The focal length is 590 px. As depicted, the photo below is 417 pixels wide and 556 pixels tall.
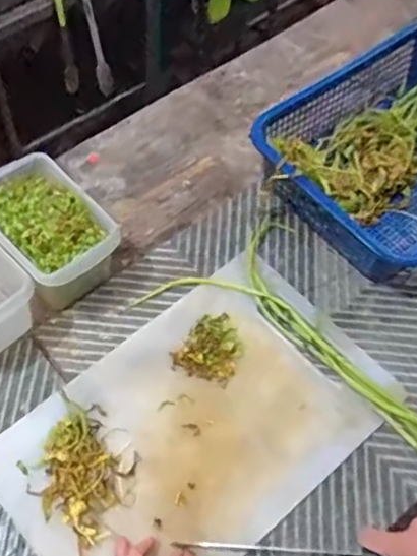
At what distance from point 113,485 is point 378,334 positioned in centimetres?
34.3

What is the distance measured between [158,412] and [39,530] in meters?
0.166

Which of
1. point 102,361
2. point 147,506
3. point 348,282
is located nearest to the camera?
point 147,506

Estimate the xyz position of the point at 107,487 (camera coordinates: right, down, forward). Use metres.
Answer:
(-0.101, 0.209, 0.560)

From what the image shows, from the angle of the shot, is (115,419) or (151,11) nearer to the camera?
(115,419)

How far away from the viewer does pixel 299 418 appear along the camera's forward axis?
2.047 ft

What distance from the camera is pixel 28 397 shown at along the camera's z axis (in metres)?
0.610

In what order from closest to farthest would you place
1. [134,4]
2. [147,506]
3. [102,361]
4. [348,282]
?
[147,506], [102,361], [348,282], [134,4]

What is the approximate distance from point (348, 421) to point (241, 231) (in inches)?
10.18

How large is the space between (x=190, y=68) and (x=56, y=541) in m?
1.548

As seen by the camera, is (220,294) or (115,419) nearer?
(115,419)

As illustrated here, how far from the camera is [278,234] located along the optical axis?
2.433 ft

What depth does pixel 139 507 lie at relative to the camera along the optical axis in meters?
0.556

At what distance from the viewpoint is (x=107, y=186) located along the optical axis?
0.769 metres

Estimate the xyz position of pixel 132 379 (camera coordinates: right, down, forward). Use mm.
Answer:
(-83, 112, 626)

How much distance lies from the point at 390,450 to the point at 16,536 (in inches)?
15.26

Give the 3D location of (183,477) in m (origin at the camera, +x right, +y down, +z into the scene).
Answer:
(-0.026, 0.203, 0.578)

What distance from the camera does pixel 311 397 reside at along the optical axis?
2.078ft

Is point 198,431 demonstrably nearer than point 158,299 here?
Yes

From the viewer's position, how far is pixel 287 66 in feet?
2.972

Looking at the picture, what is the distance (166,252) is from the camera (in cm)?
71.6

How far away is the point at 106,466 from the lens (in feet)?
1.874

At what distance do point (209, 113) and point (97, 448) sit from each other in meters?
0.488
